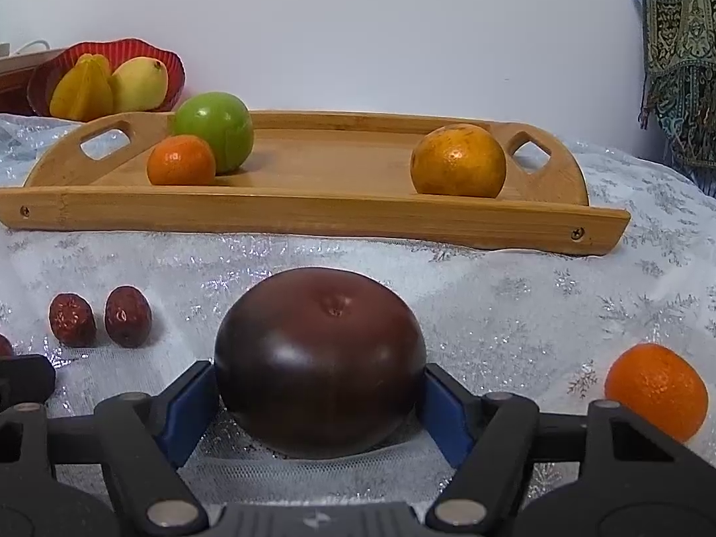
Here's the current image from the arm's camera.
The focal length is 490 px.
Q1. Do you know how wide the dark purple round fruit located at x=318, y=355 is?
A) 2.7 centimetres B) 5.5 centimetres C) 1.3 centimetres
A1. B) 5.5 centimetres

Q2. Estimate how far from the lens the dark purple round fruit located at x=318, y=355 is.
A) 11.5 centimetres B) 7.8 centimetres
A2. A) 11.5 centimetres

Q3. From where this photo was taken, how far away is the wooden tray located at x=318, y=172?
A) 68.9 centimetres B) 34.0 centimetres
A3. B) 34.0 centimetres

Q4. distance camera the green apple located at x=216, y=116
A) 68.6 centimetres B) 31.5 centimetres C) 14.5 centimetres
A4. B) 31.5 centimetres

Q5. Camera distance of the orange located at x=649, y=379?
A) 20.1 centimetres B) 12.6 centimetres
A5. B) 12.6 centimetres

